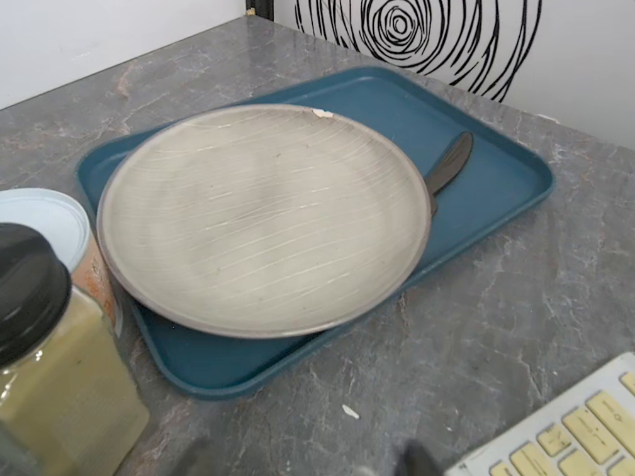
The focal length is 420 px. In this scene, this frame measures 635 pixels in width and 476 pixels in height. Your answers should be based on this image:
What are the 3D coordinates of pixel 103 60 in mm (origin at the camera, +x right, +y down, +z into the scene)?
(-238, -186, 454)

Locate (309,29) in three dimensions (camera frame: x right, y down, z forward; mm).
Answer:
(-11, -277, 581)

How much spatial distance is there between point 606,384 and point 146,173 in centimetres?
29.0

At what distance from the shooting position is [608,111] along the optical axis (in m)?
0.423

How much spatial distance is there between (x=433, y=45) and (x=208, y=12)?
291 millimetres

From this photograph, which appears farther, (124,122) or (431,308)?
(124,122)

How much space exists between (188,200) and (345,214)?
4.13 inches

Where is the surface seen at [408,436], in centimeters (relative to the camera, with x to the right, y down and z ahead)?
(4.1, 8.5, 20.0)

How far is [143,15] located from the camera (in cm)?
46.9

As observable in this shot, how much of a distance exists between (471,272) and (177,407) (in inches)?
7.25

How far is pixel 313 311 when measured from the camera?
0.217 metres

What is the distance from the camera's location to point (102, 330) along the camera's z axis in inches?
5.56

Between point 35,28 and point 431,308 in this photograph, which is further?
point 35,28

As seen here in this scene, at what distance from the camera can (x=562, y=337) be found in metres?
0.241

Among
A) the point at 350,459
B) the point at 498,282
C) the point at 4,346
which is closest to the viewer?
the point at 4,346

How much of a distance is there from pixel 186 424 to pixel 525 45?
454 millimetres

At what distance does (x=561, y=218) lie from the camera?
30.7cm

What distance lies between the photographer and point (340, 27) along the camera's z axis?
55.2 centimetres

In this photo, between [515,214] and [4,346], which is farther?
[515,214]

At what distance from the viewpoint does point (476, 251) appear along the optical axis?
0.923 feet

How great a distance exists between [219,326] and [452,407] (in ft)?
0.386

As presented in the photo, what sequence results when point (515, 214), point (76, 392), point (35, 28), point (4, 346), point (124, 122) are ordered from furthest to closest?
point (35, 28) → point (124, 122) → point (515, 214) → point (76, 392) → point (4, 346)

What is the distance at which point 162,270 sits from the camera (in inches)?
9.17
